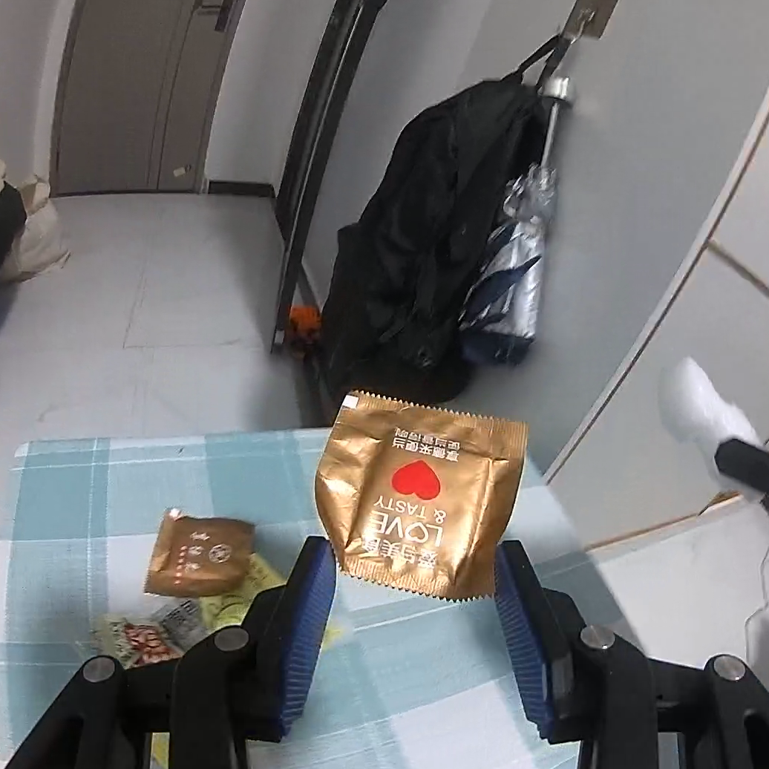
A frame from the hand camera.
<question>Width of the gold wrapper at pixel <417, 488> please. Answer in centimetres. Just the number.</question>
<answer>5.3</answer>
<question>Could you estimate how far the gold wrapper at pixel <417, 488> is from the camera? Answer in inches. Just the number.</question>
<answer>4.7</answer>
